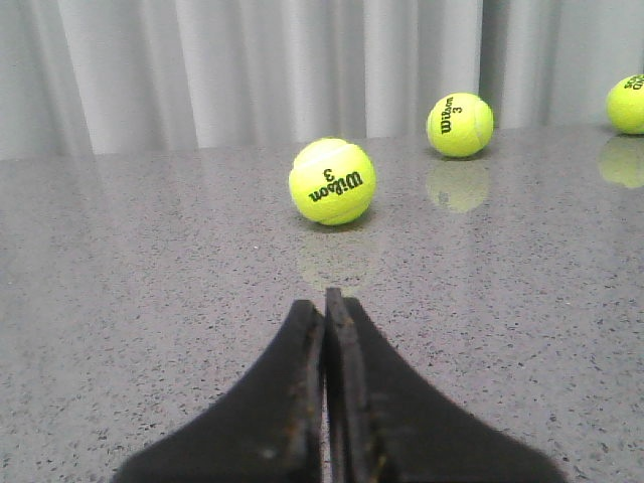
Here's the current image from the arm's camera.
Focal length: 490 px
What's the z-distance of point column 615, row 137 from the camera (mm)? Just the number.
550
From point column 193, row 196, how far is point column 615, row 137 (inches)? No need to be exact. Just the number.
18
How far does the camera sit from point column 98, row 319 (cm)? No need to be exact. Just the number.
30
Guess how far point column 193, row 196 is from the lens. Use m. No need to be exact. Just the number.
0.50
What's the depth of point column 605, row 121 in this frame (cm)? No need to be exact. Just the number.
65
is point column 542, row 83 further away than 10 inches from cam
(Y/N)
Y.
